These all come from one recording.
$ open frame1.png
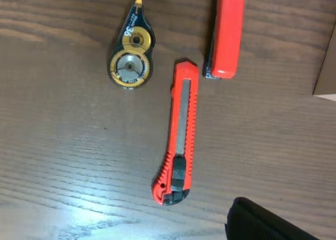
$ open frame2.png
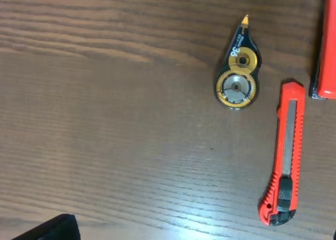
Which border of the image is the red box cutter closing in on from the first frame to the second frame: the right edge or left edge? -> right edge
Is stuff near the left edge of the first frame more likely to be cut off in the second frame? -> no
